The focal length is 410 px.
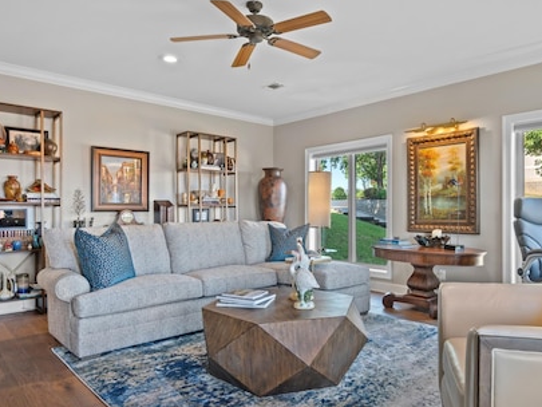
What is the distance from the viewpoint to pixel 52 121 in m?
4.79

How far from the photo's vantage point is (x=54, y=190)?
187 inches

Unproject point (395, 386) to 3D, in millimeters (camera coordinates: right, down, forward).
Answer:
(741, 1088, 2334)

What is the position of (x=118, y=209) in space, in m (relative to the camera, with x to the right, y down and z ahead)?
(-1.86, 0.08, 5.23)

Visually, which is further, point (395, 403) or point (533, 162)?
point (533, 162)

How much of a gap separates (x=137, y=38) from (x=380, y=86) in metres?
2.77

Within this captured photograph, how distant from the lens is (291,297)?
2774 millimetres

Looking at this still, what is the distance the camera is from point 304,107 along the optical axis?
6.04 m

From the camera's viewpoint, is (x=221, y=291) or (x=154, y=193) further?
(x=154, y=193)

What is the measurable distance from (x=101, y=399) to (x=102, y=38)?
2947 mm

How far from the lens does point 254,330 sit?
7.41 ft

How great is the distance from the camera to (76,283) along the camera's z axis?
3104 mm

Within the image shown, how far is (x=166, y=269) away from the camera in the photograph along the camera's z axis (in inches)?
155

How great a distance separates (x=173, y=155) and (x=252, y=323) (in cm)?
391

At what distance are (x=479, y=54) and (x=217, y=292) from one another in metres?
3.35

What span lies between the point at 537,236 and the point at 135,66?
416 cm

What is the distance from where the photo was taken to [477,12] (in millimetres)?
3065

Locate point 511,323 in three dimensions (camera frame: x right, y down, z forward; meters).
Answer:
(1.07, 0.53, 1.72)

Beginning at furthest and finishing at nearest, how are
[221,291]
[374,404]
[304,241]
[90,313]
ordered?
[304,241] > [221,291] > [90,313] > [374,404]

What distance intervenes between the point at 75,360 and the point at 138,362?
0.46 m

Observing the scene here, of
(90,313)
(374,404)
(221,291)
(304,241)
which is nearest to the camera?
(374,404)

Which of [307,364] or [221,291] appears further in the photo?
[221,291]

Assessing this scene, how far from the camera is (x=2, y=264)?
14.7ft
